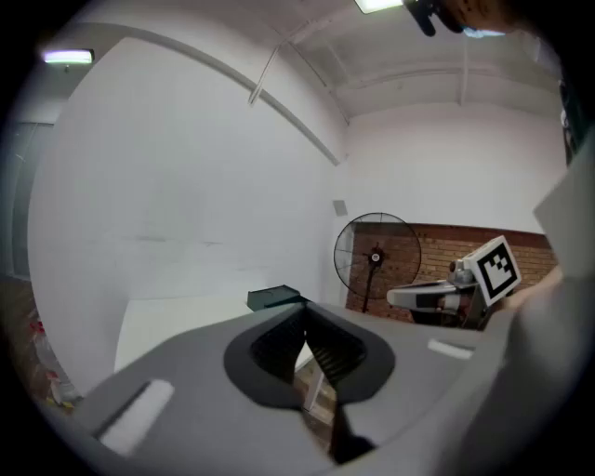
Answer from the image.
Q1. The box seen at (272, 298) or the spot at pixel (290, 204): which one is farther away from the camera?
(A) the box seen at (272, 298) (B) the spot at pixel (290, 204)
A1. (B)

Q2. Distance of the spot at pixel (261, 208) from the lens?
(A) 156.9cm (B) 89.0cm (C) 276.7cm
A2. (B)

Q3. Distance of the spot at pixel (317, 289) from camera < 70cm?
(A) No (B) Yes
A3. (A)

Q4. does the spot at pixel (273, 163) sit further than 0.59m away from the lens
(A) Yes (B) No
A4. (A)

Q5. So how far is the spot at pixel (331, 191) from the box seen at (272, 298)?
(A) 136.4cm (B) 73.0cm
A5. (A)

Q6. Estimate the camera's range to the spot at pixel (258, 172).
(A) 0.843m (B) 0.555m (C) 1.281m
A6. (A)

